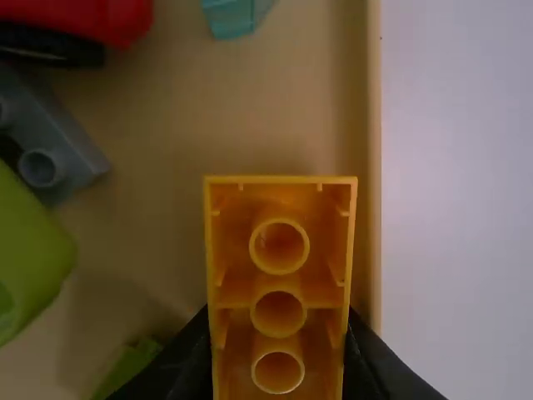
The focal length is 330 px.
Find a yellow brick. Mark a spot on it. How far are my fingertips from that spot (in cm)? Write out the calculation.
Where the fingertips would meet: pixel (275, 321), depth ≈ 9.5 cm
Yellow brick: pixel (279, 284), depth ≈ 7.5 cm
Forward = object depth − fingertip depth = 7.5 − 9.5 = -2.0 cm
Right of the fingertips ≈ 0.1 cm
Down from the fingertips ≈ -1.6 cm
Straight-line distance = √(forward² + right² + down²) = √((-2.0)² + 0.1² + (-1.6)²) = 2.6 cm
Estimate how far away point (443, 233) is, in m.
0.10
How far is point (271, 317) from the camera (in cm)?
7.8
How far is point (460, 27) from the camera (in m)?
0.09
